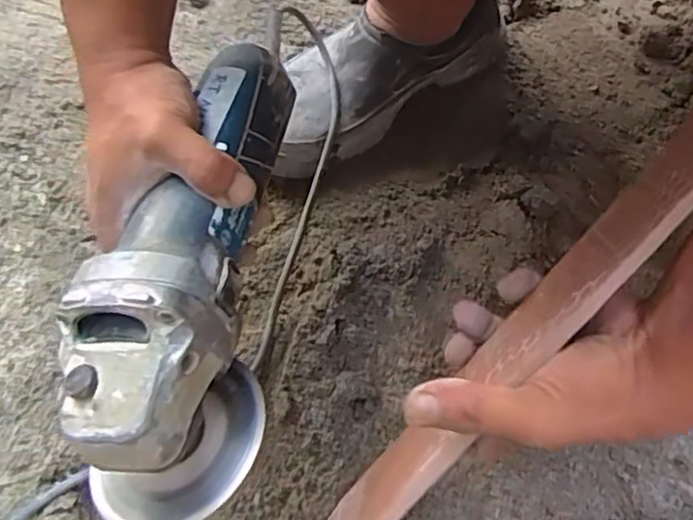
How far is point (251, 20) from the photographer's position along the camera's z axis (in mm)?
687

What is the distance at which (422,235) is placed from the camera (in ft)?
1.729

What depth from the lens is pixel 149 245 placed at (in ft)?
1.117

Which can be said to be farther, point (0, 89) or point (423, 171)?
point (0, 89)

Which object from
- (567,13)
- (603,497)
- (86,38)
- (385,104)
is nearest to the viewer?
(86,38)

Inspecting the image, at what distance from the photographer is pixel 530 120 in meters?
0.563

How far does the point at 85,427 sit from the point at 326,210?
283mm

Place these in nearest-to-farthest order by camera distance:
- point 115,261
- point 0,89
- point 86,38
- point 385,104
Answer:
point 115,261
point 86,38
point 385,104
point 0,89

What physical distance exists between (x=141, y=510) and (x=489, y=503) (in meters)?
0.212

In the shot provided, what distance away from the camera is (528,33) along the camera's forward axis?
0.615 metres

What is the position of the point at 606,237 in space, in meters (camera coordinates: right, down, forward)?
(0.133, -0.012, 0.318)

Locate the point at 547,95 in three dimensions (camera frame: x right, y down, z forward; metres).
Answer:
(0.189, -0.155, 0.579)

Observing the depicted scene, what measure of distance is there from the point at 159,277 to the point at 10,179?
0.404 m

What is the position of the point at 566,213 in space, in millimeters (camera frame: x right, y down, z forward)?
(181, -39, 512)

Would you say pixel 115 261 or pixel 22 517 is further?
pixel 22 517

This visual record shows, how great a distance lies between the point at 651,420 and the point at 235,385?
0.212 m

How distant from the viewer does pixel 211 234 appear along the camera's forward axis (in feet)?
1.148

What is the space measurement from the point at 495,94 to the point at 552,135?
0.069 m

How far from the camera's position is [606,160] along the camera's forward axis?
54.0 cm

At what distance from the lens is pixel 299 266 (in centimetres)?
53.3

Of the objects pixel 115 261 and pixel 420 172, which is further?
pixel 420 172

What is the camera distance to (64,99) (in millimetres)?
679

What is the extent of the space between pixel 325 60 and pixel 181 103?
0.221 metres
